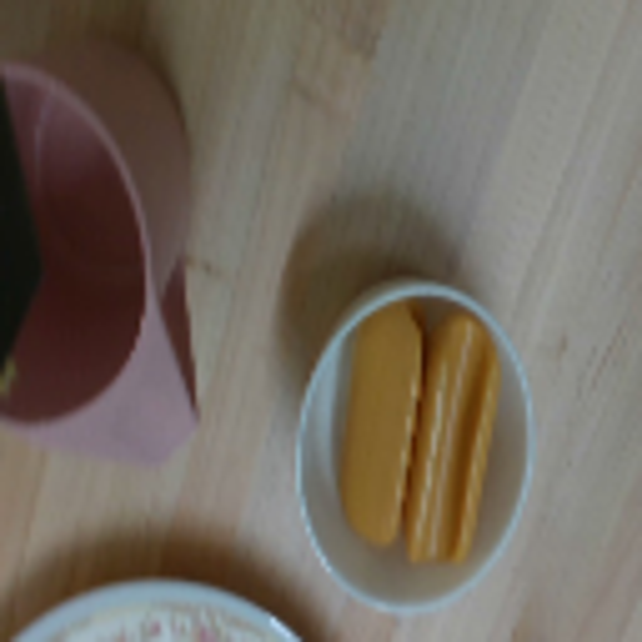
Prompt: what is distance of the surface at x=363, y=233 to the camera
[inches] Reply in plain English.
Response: I'd say 11.9 in.

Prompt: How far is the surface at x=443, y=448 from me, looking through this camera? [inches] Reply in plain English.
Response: The camera is 11.6 in from the surface at x=443, y=448.

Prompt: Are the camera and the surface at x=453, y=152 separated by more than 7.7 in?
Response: yep

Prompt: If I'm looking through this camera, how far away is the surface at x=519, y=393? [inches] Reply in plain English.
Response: About 11.3 in.

